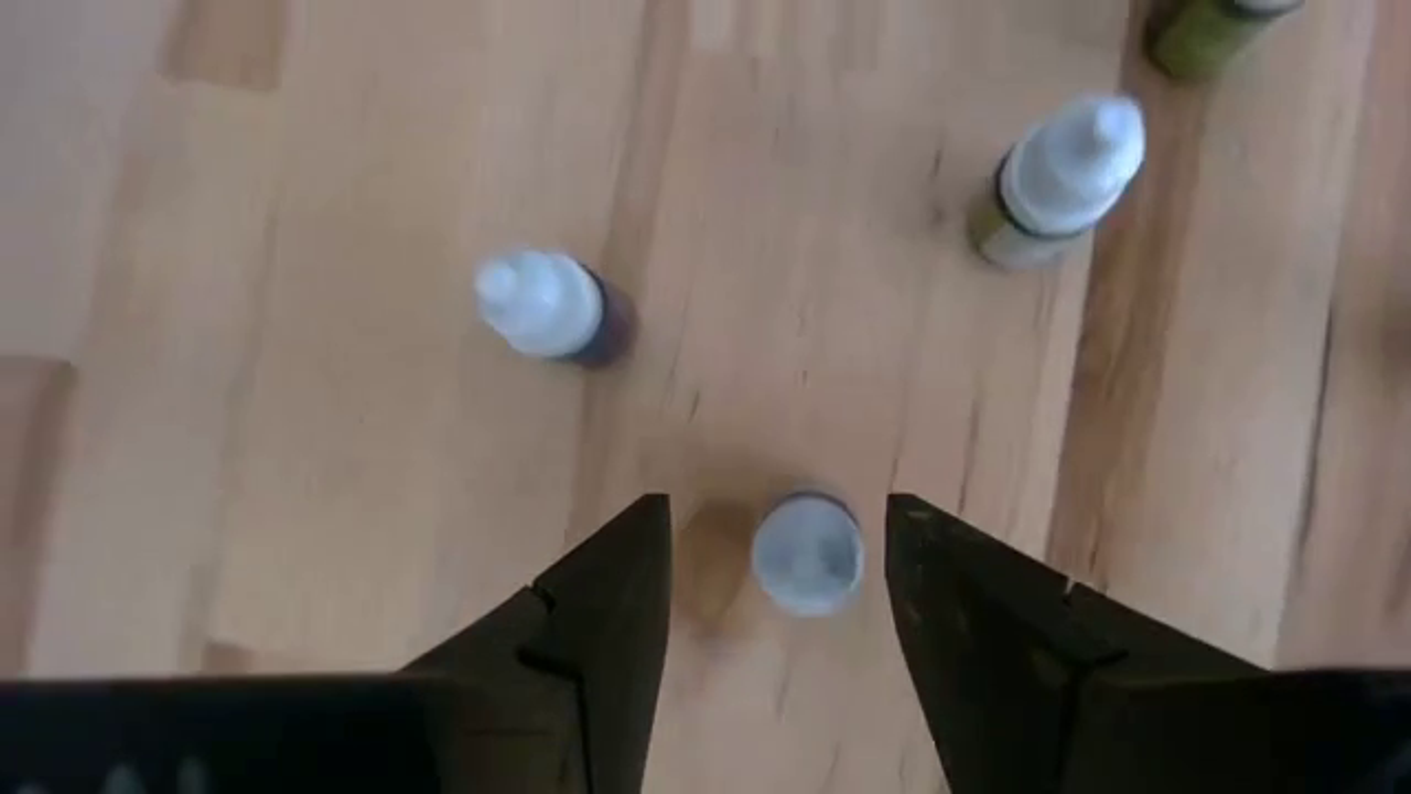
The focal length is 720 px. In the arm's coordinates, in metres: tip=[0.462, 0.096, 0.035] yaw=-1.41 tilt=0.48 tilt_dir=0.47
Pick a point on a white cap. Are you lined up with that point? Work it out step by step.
White cap: at (805, 554)
Where the gripper would land: (786, 519)
Offset right in the image ≈ 0.003 m
Offset up in the image ≈ -0.005 m
Image right, in the arm's axes = (cos(yaw), sin(yaw)) = (cos(-1.41), sin(-1.41)) = (0.160, -0.987)
Image up, in the arm's axes = (-sin(yaw), cos(yaw)) = (0.987, 0.160)
Move = offset right × image right + offset up × image up = 0.003 × (0.160, -0.987) + (-0.005) × (0.987, 0.160) = (-0.004, -0.004) m
Target = tip + move = (0.462, 0.096) + (-0.004, -0.004) = (0.458, 0.092) m
Distance to move = √((-0.004)² + (-0.004)²) = 0.006 m
Lined up (within 0.02 m)? 0.006 < 0.02, so yes
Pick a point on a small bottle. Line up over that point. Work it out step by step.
Small bottle: at (1065, 173)
Where the gripper would land: (786, 519)
Offset right in the image ≈ 0.041 m
Offset up in the image ≈ 0.051 m
Image right, in the arm's axes = (cos(yaw), sin(yaw)) = (cos(-1.41), sin(-1.41)) = (0.160, -0.987)
Image up, in the arm's axes = (-sin(yaw), cos(yaw)) = (0.987, 0.160)
Move = offset right × image right + offset up × image up = 0.041 × (0.160, -0.987) + 0.051 × (0.987, 0.160) = (0.057, -0.032) m
Target = tip + move = (0.462, 0.096) + (0.057, -0.032) = (0.519, 0.064) m
Distance to move = √(0.057² + (-0.032)²) = 0.065 m
Lined up already (within 0.02 m)? 0.065 ≥ 0.02, so no
